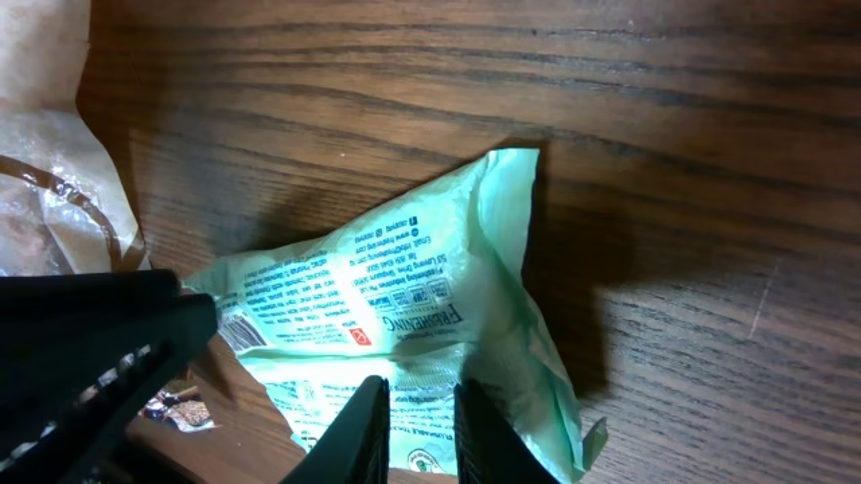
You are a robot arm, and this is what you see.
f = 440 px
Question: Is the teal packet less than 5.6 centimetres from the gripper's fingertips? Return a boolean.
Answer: true

